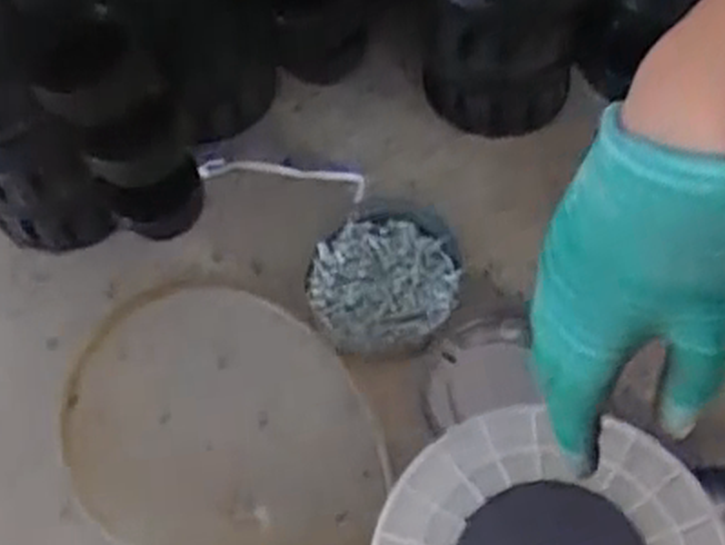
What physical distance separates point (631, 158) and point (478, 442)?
22.4 centimetres

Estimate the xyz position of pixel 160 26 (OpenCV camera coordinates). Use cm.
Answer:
(-14.3, -17.4, 72.1)

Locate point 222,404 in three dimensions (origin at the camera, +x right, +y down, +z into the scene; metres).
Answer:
(-0.115, 0.108, 0.834)

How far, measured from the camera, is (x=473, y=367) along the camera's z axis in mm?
827

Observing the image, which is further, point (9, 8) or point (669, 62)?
point (9, 8)

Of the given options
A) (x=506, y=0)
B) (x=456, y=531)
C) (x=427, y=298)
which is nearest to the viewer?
(x=456, y=531)

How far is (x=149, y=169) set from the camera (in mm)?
734

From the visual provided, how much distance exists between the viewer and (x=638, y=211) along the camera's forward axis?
403mm

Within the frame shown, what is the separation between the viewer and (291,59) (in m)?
0.868

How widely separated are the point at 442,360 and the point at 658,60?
1.474ft

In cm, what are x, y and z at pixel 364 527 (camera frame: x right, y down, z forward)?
(0.1, 19.5, 77.3)

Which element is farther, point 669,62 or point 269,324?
point 269,324

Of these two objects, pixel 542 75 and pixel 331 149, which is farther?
pixel 331 149

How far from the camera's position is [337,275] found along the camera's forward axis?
0.851 metres

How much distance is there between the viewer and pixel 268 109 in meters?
0.909

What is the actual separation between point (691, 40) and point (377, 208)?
1.620ft

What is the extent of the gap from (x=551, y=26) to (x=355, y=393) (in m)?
0.334

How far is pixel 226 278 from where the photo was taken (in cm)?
85.5

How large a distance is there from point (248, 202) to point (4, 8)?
32.5 cm

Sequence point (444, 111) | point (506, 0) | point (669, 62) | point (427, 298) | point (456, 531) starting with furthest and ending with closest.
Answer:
point (444, 111), point (427, 298), point (506, 0), point (456, 531), point (669, 62)

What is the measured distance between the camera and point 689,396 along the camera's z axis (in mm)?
425

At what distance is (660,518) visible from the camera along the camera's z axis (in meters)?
0.550

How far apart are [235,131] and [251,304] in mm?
161
